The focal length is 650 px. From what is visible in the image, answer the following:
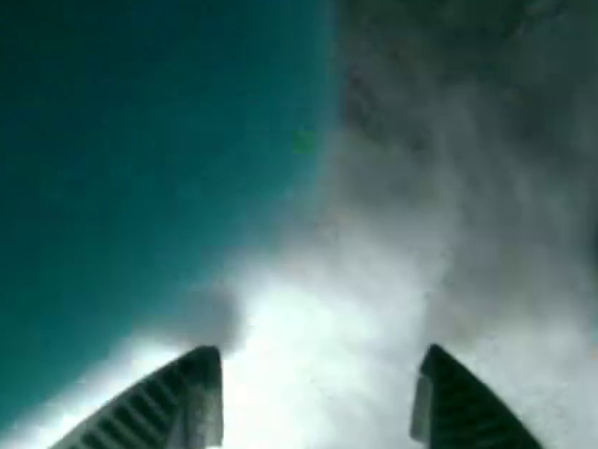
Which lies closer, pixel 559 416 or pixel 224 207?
pixel 224 207

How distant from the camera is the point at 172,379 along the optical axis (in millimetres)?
115

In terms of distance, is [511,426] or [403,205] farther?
[403,205]

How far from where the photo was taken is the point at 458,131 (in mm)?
124

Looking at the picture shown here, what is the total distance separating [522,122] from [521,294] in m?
0.036

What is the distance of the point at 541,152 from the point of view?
0.415 ft

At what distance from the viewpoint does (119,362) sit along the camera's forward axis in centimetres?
13.7

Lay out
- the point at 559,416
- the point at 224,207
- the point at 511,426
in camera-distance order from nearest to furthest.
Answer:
the point at 511,426, the point at 224,207, the point at 559,416

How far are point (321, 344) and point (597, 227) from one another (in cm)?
5.9

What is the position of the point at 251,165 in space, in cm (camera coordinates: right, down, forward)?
(-0.9, -1.1, 12.3)

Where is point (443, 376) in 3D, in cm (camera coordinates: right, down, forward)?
(2.5, 2.7, 11.4)

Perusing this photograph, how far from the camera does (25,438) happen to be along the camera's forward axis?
0.467 ft

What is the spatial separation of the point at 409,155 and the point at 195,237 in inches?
1.73

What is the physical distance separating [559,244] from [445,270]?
23 mm

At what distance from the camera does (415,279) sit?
0.134 meters

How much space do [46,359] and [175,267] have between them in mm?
37

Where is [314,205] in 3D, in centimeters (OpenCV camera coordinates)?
(0.3, -0.4, 12.7)

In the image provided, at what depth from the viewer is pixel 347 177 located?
0.410ft

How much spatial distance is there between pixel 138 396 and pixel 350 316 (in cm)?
4.8

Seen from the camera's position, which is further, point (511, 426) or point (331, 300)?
point (331, 300)

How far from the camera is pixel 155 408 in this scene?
0.107 m

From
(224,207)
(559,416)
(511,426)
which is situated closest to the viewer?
(511,426)

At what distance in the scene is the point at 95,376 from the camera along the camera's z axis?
0.452 feet
